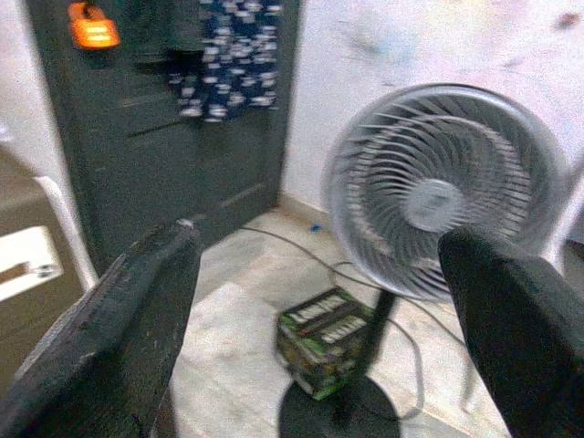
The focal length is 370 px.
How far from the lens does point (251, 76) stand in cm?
104.9

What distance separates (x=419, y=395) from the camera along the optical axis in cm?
94.3

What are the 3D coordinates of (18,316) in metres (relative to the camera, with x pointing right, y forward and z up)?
(-0.231, 0.315, -0.085)

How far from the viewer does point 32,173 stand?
1.132ft

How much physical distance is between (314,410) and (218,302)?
16.33 inches

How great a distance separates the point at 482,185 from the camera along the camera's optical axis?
1.355ft

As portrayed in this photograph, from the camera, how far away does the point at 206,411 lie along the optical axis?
0.87 metres

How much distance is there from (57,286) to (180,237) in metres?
0.32

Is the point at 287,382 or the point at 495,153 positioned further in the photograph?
the point at 287,382

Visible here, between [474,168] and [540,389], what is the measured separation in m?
0.39

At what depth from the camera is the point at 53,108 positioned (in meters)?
0.74

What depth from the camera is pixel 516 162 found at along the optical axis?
39.9 cm

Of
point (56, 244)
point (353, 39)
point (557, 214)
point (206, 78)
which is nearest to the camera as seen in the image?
point (56, 244)

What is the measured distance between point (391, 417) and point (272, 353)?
328 mm

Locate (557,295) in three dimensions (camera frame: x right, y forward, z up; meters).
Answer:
(0.046, 0.064, -0.014)

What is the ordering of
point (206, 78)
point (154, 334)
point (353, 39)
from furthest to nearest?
point (353, 39), point (206, 78), point (154, 334)

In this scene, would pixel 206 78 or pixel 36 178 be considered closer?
pixel 36 178

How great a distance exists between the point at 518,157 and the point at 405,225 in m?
0.14

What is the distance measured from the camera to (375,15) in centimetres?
109.2

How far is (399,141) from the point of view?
16.90 inches

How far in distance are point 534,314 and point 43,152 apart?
0.90m

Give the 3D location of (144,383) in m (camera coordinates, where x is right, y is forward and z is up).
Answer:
(-0.027, 0.068, -0.031)

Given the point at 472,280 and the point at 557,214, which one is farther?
the point at 557,214
